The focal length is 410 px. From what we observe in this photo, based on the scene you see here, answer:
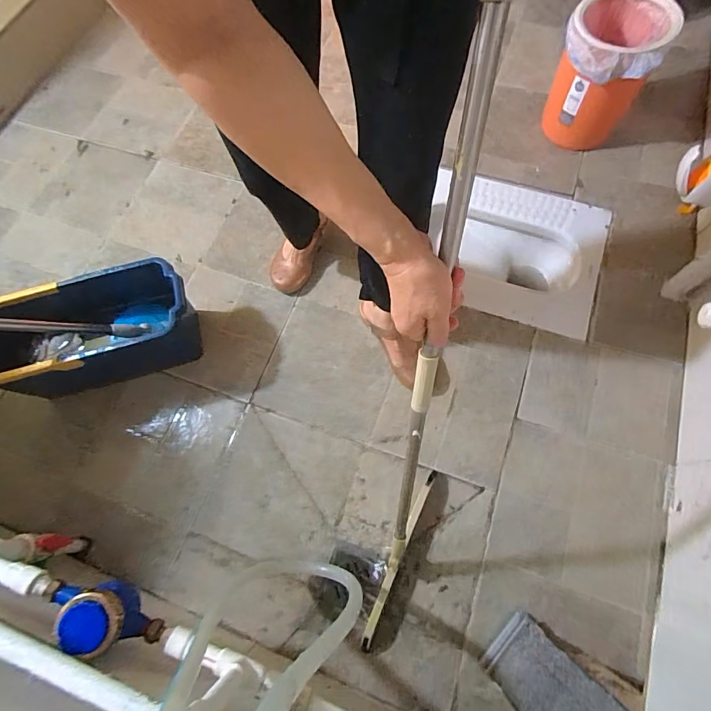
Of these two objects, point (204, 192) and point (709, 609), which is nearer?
point (709, 609)

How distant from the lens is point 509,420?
0.91m

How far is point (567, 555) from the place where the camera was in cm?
80.6

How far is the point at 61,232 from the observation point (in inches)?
45.91

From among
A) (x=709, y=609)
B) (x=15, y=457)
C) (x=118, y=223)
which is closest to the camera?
(x=709, y=609)

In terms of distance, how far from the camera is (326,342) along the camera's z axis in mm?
1007

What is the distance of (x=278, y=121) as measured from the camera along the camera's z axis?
314mm

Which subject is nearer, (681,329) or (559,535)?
(559,535)

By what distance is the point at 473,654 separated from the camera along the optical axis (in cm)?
76.0

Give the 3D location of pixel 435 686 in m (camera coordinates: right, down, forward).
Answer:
(0.145, 0.600, 0.739)

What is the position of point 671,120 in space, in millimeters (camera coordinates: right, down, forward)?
(952, -708, 1228)

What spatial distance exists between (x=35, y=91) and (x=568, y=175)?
66.64 inches

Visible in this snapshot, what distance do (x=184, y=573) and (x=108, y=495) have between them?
0.24m

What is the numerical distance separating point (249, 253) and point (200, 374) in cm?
34.8

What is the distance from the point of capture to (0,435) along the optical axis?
0.95 m

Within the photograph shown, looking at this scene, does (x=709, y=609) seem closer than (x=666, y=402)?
Yes

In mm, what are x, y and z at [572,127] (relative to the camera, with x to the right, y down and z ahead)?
(575, -603, 1080)

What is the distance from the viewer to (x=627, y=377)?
3.028 feet

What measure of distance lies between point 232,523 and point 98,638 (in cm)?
35.0

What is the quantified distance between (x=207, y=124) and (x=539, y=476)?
50.88 inches

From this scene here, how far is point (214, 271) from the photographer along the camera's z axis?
1077 millimetres

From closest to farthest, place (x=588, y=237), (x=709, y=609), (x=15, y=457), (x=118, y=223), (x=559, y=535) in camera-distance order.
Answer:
(x=709, y=609) → (x=559, y=535) → (x=15, y=457) → (x=588, y=237) → (x=118, y=223)

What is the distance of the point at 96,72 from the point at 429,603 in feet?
5.96
